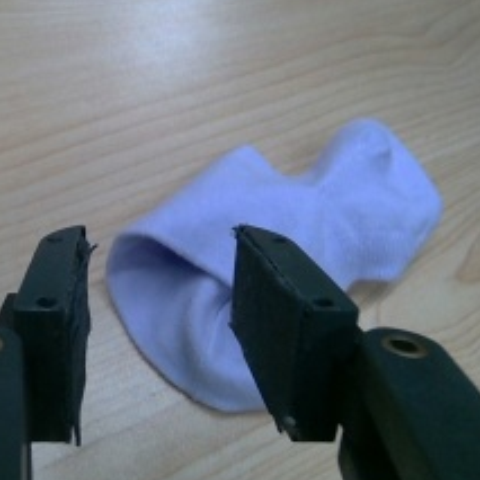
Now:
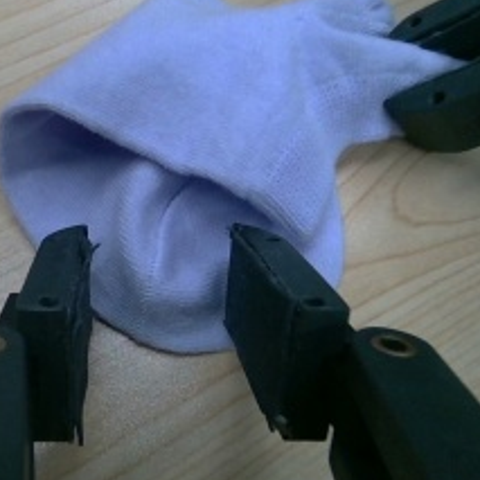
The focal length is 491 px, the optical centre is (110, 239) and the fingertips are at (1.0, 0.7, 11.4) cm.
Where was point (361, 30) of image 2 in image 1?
[364, 196]
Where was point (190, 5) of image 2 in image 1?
[247, 170]
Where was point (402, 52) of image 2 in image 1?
[391, 217]
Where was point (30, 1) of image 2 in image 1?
[118, 145]
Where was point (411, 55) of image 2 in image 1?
[397, 218]
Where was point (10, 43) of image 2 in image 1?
[105, 176]
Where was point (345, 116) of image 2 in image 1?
[356, 259]
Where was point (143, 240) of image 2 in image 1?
[203, 330]
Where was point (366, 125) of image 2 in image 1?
[370, 267]
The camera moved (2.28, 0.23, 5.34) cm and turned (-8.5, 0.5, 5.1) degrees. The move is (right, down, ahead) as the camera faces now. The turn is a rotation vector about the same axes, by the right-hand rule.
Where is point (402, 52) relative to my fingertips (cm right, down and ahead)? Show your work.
Same point in image 1: (391, 217)
Lens distortion: small
With the camera's turn undone = (391, 217) rotated by (8.5, -0.5, -5.1) degrees = (385, 118)
Shift in y = 118 - 52 = 66 px
Pixels from centre = 118 - 239 = -121 px
Depth = (focal length * move down - pixels from centre * move ahead) / shift = (491 * 0.23 - (-121) * 5.34) / 66 = (112.93 - (-646.14)) / 66 = 759.07 / 66 = 11.5 cm
Right of the camera = (x - centre x) * depth / focal length = (402 - 110) * 11.5 / 491 = 6.8 cm
Down from the camera = (y - centre y) * depth / focal length = (52 - 239) * 11.5 / 491 = -4.4 cm
From the fingertips = (right, down, depth) - fingertips = (6.8, -4.4, 11.5) - (1.0, 0.7, 11.4) = (5.8, -5.1, 0.1) cm
Is that point where the fingertips would close? no
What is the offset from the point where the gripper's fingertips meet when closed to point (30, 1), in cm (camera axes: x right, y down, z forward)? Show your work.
Same point in image 1: (118, 145)
Lens distortion: small
With the camera's turn undone = (118, 145) rotated by (8.5, -0.5, -5.1) degrees = (102, 67)
Shift in x = 102 - 30 = 72 px
Pixels from centre = 102 - 110 = -8 px
Depth = (focal length * move right - pixels from centre * move ahead) / shift = (491 * 2.28 - (-8) * 5.34) / 72 = (1119.48 - (-42.72)) / 72 = 1162.2 / 72 = 16.1 cm
Right of the camera = (x - centre x) * depth / focal length = (30 - 110) * 16.1 / 491 = -2.6 cm
Down from the camera = (y - centre y) * depth / focal length = (1 - 239) * 16.1 / 491 = -7.8 cm
From the fingertips = (right, down, depth) - fingertips = (-2.6, -7.8, 16.1) - (1.0, 0.7, 11.4) = (-3.6, -8.5, 4.7) cm
Is that point where the fingertips would close? no
